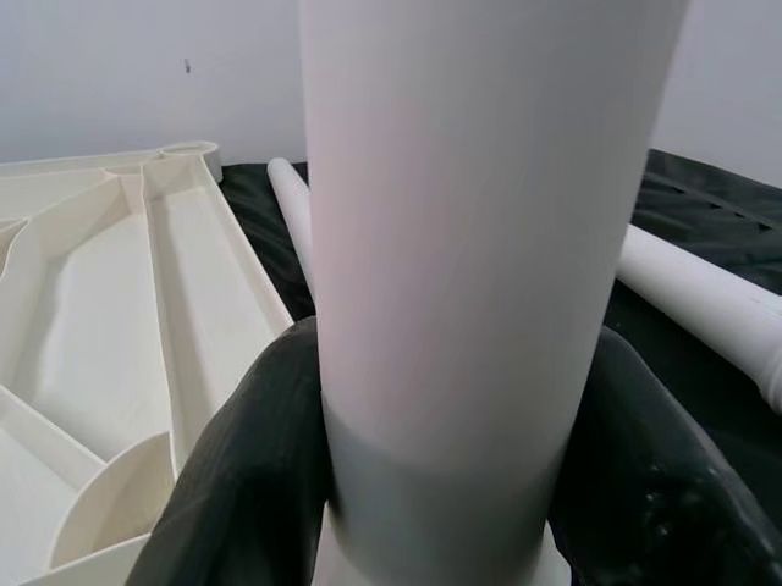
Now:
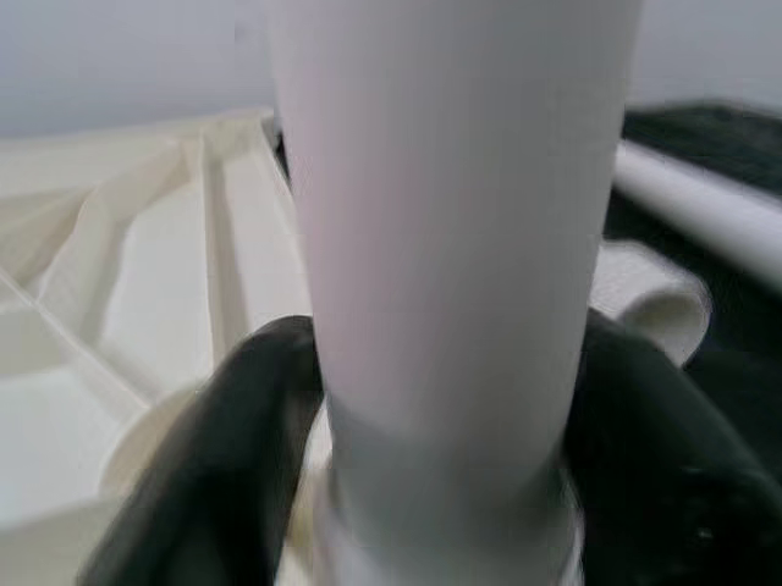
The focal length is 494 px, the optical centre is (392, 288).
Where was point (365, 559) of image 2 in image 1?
out of view
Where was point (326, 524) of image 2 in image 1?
moved
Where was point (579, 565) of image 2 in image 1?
out of view
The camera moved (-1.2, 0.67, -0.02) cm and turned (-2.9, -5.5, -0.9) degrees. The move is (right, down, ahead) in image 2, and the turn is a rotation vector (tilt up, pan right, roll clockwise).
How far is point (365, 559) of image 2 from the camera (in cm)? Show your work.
In image 1: out of view, so can't triangulate
Depth by eye ≈ 7.5 cm
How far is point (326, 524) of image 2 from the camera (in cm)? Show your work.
In image 1: it moved, so can't triangulate
Depth by eye ≈ 8.1 cm
